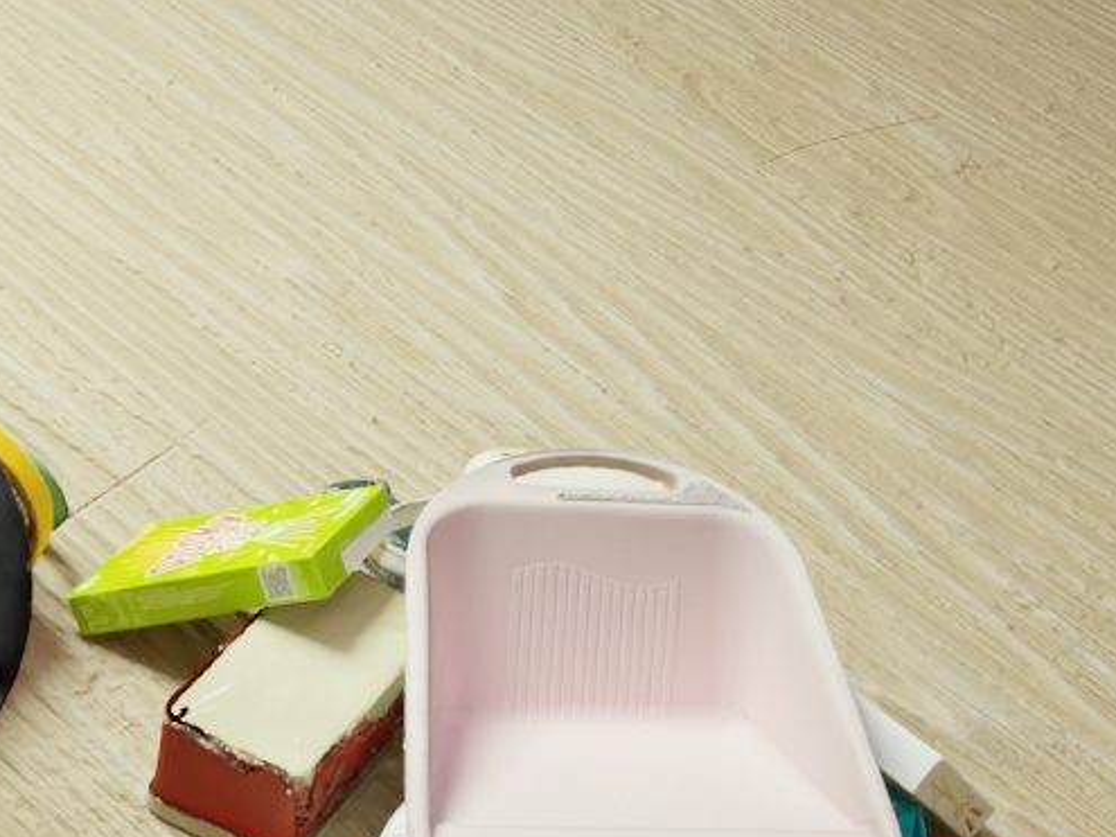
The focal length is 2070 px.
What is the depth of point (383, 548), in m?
1.183
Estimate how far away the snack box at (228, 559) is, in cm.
107.6
